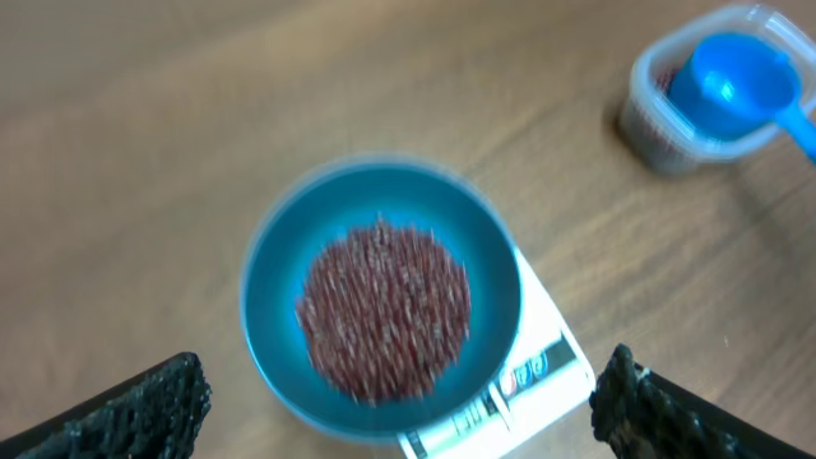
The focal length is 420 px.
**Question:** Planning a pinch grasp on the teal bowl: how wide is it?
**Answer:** The teal bowl: about 0.171 m.

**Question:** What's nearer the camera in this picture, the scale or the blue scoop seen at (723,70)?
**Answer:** It's the scale.

